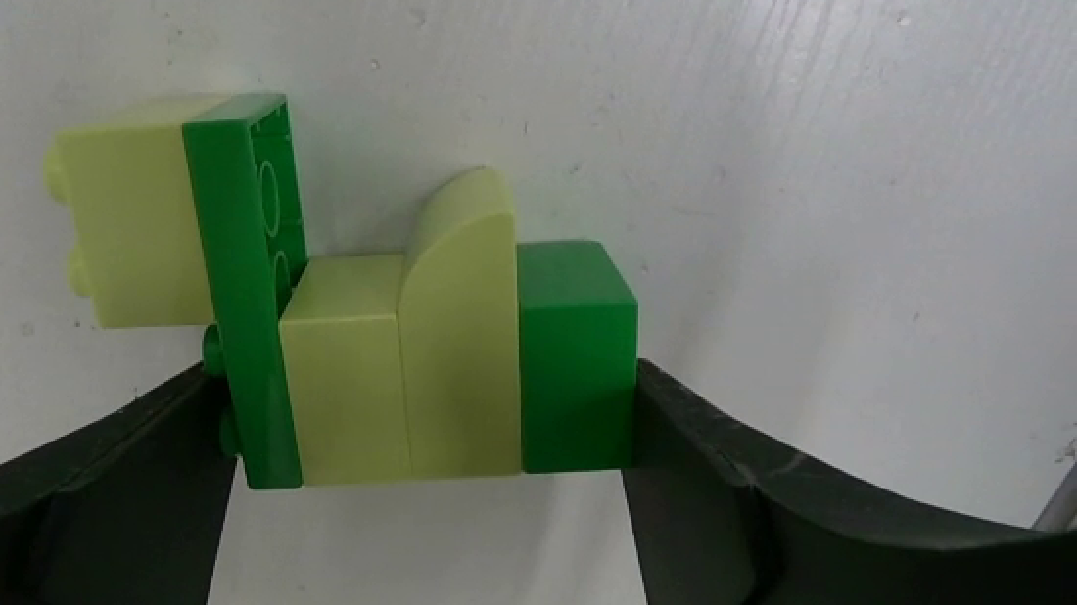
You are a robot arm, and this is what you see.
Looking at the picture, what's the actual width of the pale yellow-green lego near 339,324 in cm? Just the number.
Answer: 1.9
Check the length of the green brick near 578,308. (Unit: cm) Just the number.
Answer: 4.3
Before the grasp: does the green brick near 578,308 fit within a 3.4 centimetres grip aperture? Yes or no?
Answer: Yes
